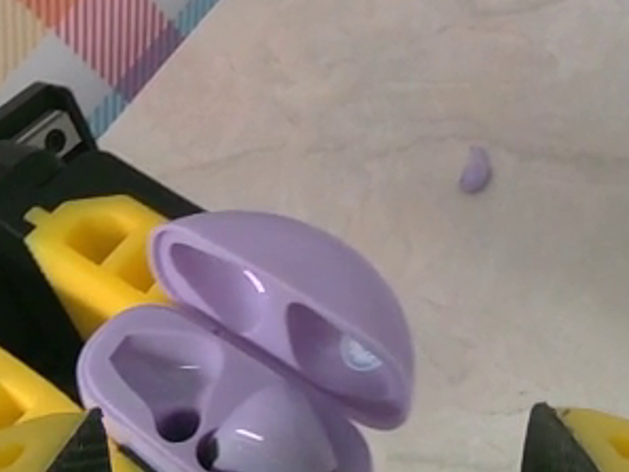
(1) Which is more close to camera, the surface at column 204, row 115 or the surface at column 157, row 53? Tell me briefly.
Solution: The surface at column 204, row 115, it seems.
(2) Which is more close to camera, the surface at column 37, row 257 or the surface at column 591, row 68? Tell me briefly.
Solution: The surface at column 37, row 257, it seems.
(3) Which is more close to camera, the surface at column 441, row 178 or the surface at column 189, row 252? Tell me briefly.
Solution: The surface at column 189, row 252, it seems.
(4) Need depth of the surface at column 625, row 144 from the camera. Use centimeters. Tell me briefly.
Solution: Depth: 46 centimeters.
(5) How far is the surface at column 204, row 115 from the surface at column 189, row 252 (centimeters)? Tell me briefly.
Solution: I get 56 centimeters.
